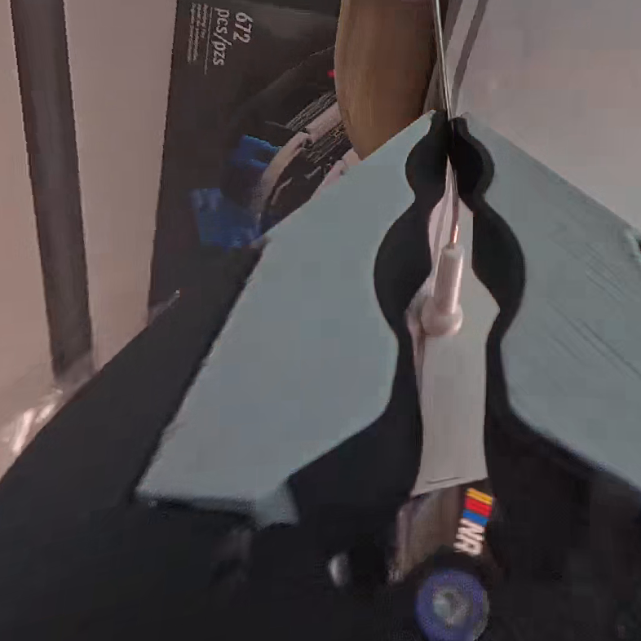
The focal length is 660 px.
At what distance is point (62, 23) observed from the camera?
290 mm

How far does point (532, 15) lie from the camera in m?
0.14

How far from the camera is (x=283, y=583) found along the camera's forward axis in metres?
0.06

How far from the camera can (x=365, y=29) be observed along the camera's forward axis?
0.15 meters

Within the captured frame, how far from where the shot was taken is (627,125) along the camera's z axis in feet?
0.52
